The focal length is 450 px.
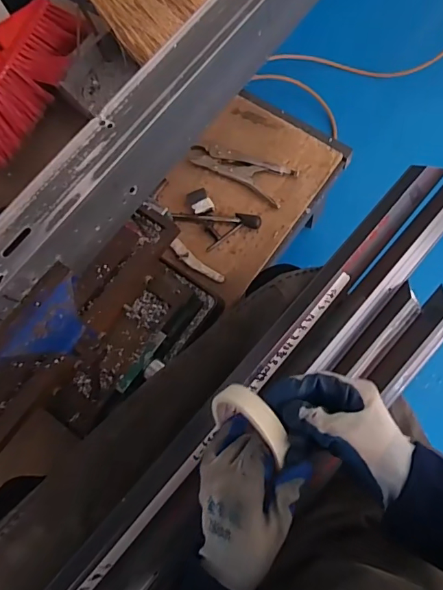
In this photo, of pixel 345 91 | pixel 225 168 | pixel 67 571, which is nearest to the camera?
pixel 67 571

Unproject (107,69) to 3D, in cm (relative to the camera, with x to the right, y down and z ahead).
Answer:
(-24.4, -48.5, 96.1)

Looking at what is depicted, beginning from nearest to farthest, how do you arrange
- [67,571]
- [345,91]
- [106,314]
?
[67,571] < [106,314] < [345,91]

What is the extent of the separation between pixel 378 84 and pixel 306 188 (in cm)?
82.1

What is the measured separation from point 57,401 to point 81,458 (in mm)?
128

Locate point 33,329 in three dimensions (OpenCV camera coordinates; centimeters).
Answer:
(-20.3, 3.7, 51.3)

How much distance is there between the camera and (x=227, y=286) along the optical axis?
0.801 m

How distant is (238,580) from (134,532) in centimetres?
21.0

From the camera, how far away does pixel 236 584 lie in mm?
374

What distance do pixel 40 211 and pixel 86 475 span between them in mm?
326

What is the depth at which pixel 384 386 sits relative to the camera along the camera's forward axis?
1.819 feet

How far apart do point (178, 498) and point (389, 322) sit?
33.7 cm

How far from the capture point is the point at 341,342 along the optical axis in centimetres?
58.3

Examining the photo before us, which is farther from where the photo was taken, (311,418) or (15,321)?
(15,321)

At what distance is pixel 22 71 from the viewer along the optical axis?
2.824 ft

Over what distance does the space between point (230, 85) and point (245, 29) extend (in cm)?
7.6

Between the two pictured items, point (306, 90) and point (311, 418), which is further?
point (306, 90)

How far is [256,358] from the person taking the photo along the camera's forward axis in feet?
1.903

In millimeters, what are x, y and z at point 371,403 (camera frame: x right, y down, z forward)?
(126, 91, 376)

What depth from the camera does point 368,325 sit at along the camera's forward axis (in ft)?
1.922

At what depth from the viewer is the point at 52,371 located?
642mm

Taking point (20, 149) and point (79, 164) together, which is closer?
point (79, 164)

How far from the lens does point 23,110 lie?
0.887 meters
